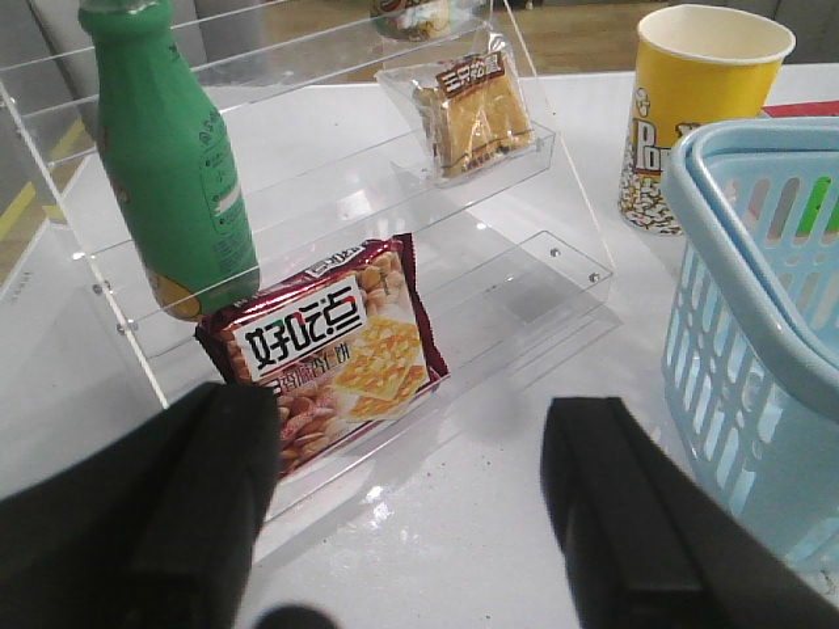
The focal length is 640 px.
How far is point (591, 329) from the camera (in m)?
0.525
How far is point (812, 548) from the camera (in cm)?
34.6
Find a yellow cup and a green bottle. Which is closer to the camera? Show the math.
Yellow cup: at (709, 59), depth ≈ 48.7 cm
Green bottle: at (161, 140), depth ≈ 32.0 cm
Depths: 32.0 < 48.7
Closer to the camera: green bottle
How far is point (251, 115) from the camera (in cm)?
82.2
